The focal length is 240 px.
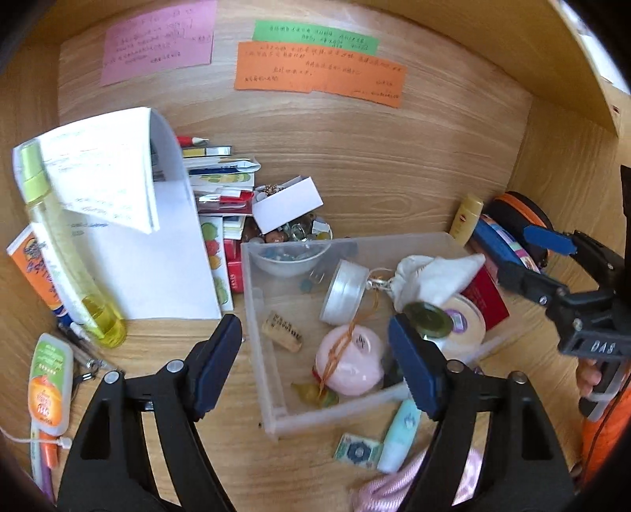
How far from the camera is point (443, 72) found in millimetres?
233

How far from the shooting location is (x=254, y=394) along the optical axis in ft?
0.598

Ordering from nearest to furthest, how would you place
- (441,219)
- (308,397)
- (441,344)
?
(441,344), (308,397), (441,219)

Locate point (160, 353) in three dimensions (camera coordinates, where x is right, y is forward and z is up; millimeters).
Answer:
(-155, 193, -99)

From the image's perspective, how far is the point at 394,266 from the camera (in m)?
0.292

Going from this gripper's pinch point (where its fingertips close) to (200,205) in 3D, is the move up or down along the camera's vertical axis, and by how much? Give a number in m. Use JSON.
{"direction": "up", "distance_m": 0.072}

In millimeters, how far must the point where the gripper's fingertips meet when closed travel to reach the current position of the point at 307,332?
120

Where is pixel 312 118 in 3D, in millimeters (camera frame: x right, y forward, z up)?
(-3, 259, 165)

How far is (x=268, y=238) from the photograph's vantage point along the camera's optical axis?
0.832 feet

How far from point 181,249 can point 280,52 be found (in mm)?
232

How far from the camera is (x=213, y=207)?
0.173 meters

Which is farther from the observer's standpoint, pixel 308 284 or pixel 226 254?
pixel 308 284

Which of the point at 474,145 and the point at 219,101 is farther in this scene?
the point at 474,145

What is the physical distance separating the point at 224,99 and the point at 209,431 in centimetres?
33.0

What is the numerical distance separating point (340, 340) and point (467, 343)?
11.0cm

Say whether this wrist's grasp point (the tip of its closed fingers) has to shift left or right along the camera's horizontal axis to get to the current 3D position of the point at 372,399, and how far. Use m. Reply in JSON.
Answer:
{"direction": "right", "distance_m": 0.034}

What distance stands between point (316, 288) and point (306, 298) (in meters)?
0.017

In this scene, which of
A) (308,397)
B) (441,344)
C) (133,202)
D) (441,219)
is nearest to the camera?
(133,202)

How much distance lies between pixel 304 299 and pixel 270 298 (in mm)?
40

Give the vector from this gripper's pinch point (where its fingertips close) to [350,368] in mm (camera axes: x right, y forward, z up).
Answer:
(27, 40, -53)

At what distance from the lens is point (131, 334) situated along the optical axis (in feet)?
0.655

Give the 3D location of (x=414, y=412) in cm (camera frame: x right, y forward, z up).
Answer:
(8.7, 16.6, -13.7)

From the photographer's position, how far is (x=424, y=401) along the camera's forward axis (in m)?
0.065

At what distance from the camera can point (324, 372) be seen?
17.8cm

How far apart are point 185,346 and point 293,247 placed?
5.94 inches

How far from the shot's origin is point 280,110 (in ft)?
0.801

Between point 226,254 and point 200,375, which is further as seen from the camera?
point 226,254
